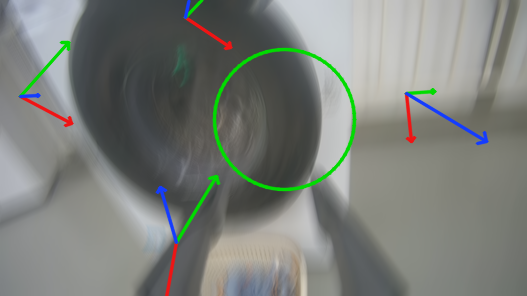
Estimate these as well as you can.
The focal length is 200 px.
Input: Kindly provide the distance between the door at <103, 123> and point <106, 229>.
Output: Around 72.6 cm
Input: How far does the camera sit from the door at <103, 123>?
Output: Around 41.0 cm
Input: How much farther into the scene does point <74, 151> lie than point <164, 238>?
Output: Around 110.3 cm
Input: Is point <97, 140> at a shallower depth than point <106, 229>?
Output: Yes
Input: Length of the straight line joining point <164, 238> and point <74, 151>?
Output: Around 175.8 cm
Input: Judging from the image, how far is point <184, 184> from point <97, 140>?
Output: Around 19.9 cm
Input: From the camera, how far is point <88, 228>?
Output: Around 93.1 cm
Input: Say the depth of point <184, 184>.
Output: Around 47.4 cm
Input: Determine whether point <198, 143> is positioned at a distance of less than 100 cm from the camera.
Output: Yes
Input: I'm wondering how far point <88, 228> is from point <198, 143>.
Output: Around 87.9 cm
